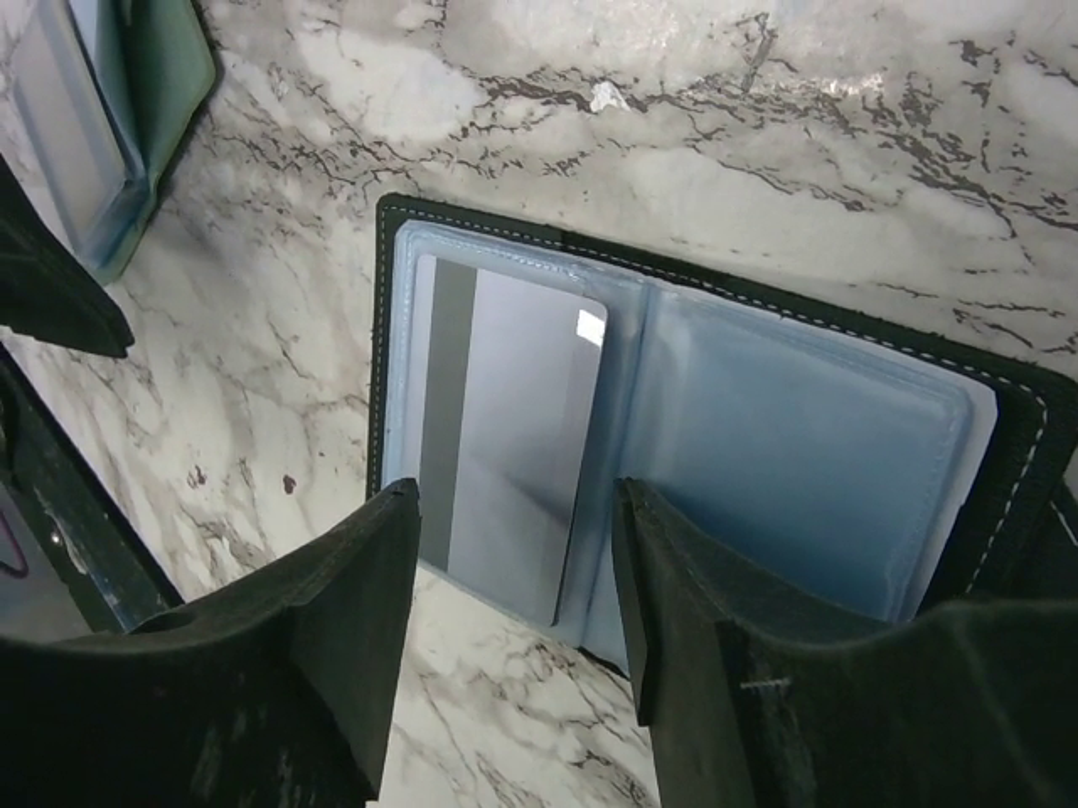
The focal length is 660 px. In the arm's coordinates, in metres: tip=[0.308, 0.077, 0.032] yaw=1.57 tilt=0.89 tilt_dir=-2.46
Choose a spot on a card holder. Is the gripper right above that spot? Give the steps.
Card holder: at (945, 492)
Going straight down, the gripper lands at: (544, 483)
Gap right in the picture ≈ 0.081 m
Gap up in the picture ≈ 0.014 m
Picture right, in the arm's axes = (cos(yaw), sin(yaw)) = (cos(1.57), sin(1.57)) = (0.001, 1.000)
Picture up, in the arm's axes = (-sin(yaw), cos(yaw)) = (-1.000, 0.001)
Move = gap right * picture right + gap up * picture up = 0.081 * (0.001, 1.000) + 0.014 * (-1.000, 0.001) = (-0.014, 0.081) m
New position = tip + move = (0.308, 0.077) + (-0.014, 0.081) = (0.294, 0.158) m
Length of the move = sqrt((-0.014)^2 + 0.081^2) = 0.082 m
Lined up (within 0.02 m)? 0.082 >= 0.02, so no
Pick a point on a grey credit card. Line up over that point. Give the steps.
Grey credit card: at (514, 354)
Going straight down, the gripper lands at: (544, 483)
Gap right in the picture ≈ -0.007 m
Gap up in the picture ≈ 0.031 m
Picture right, in the arm's axes = (cos(yaw), sin(yaw)) = (cos(1.57), sin(1.57)) = (0.001, 1.000)
Picture up, in the arm's axes = (-sin(yaw), cos(yaw)) = (-1.000, 0.001)
Move = gap right * picture right + gap up * picture up = -0.007 * (0.001, 1.000) + 0.031 * (-1.000, 0.001) = (-0.031, -0.007) m
New position = tip + move = (0.308, 0.077) + (-0.031, -0.007) = (0.277, 0.070) m
Length of the move = sqrt((-0.031)^2 + (-0.007)^2) = 0.032 m
Lined up already (within 0.02 m)? 0.032 >= 0.02, so no
